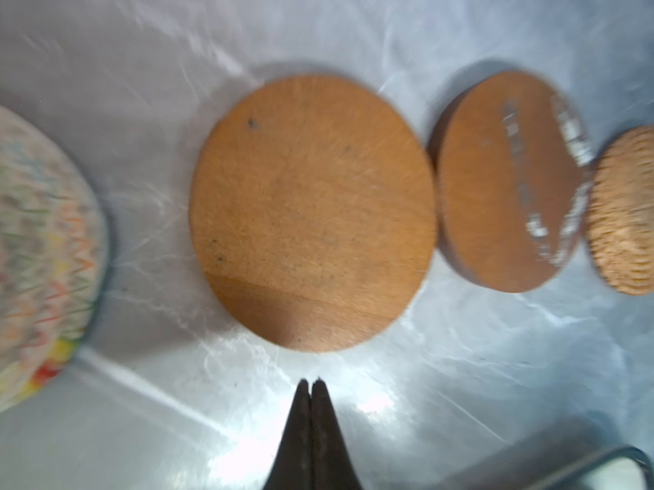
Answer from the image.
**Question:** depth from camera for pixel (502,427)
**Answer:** 0.174 m

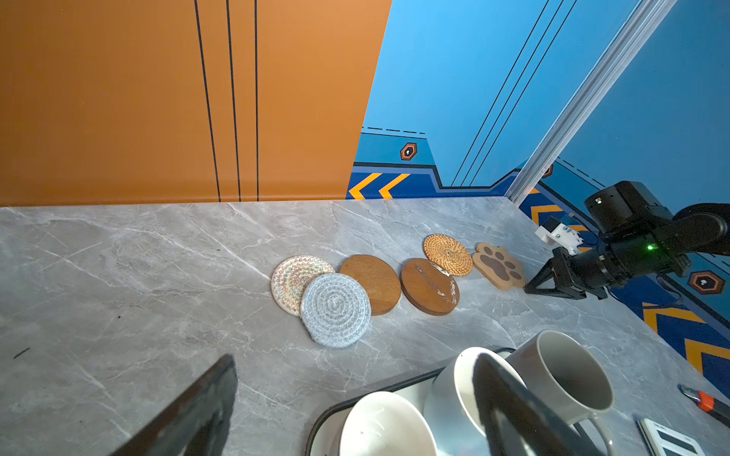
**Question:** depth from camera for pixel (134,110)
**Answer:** 0.382 m

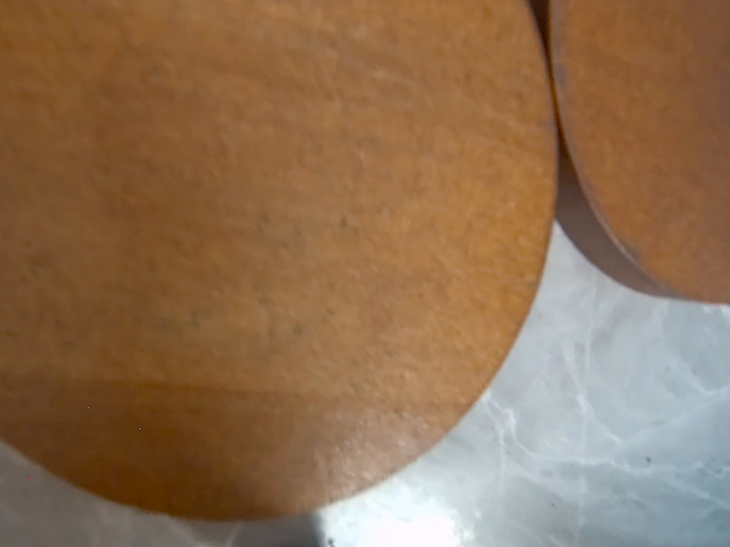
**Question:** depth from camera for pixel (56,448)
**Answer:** 0.065 m

